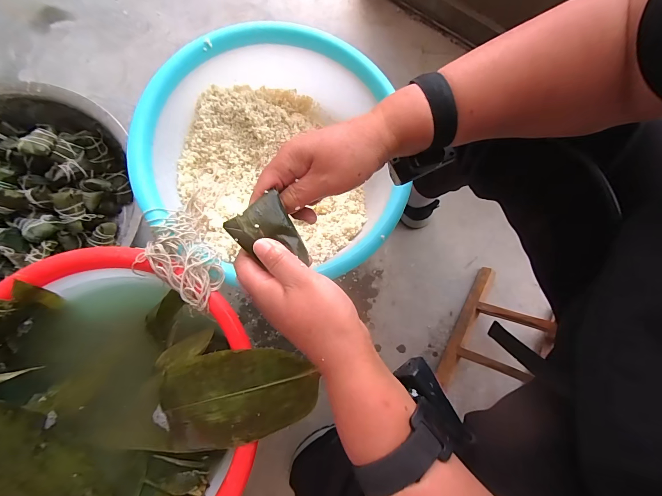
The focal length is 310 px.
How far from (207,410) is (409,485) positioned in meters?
0.251

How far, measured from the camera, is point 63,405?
1.280 feet

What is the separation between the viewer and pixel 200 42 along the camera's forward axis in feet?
1.365

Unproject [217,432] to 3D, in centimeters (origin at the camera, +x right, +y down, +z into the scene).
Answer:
(-12.8, 20.9, 35.0)

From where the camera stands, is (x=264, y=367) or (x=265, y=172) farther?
(x=264, y=367)

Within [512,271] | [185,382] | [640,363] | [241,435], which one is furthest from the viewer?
[512,271]

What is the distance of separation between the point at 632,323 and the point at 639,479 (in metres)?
0.095

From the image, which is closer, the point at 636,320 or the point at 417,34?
the point at 636,320

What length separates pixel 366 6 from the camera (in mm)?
829

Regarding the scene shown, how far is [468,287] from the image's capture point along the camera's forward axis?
2.578 feet

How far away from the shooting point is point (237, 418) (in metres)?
0.342

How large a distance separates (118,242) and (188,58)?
493 millimetres

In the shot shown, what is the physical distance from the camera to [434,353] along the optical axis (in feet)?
2.446

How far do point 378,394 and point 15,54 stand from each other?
115.8cm

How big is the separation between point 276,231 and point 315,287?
63mm

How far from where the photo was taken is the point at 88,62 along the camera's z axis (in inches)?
31.44

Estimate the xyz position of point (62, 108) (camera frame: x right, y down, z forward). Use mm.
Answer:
(-557, -289, 644)

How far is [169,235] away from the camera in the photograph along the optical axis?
1.232 ft

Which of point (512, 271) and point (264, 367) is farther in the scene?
point (512, 271)

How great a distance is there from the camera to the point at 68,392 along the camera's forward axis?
39.4cm

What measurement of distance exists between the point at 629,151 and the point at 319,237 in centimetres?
34.8

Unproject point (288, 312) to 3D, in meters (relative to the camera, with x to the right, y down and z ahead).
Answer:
(-0.032, 0.049, 0.232)

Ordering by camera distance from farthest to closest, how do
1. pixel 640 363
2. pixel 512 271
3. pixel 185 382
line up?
pixel 512 271 > pixel 185 382 > pixel 640 363
